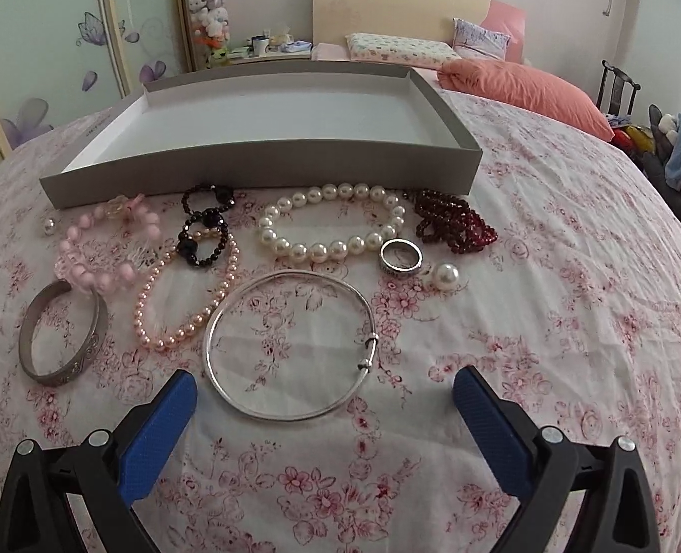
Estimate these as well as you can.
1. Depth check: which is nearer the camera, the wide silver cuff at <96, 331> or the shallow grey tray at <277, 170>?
wide silver cuff
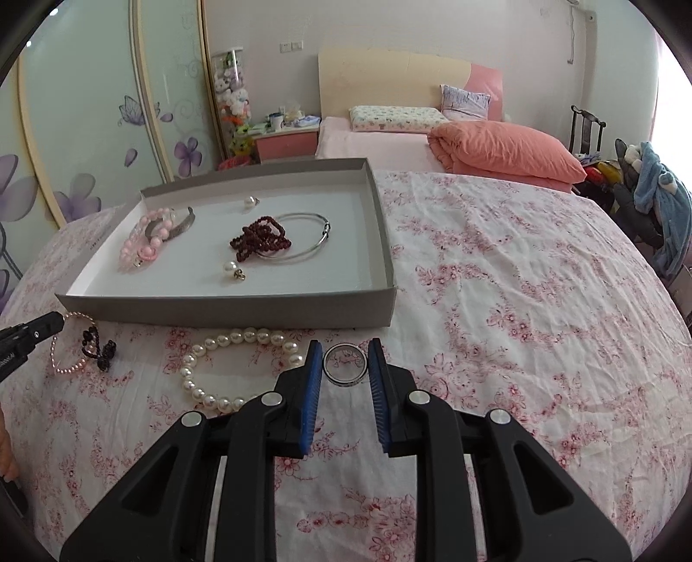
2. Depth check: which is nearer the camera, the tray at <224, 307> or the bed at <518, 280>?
tray
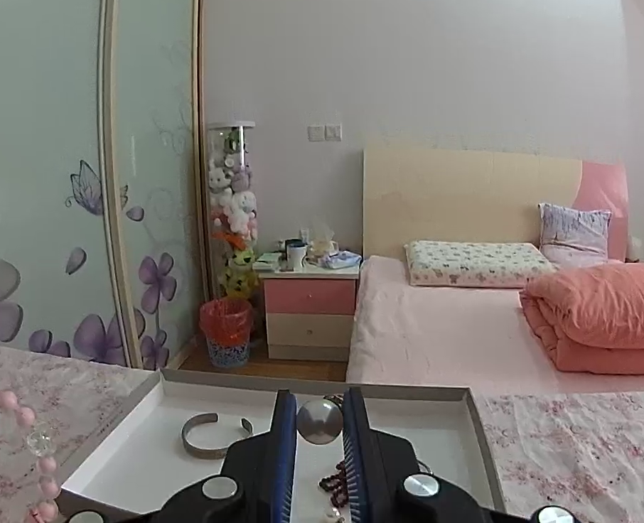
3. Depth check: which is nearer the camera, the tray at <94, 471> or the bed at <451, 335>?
tray
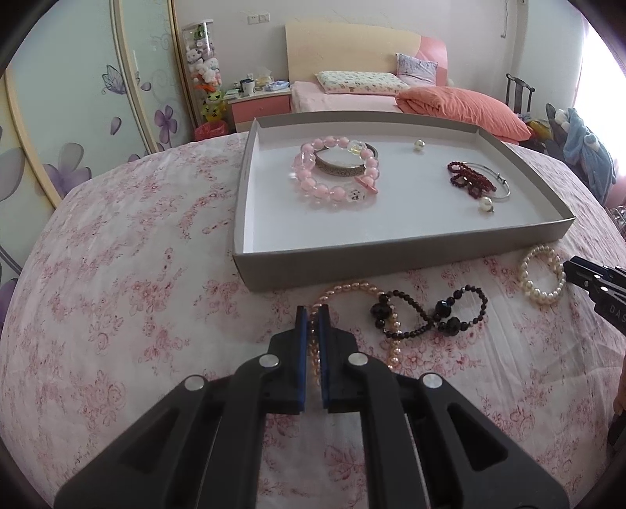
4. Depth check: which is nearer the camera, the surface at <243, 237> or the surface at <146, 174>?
surface at <243, 237>
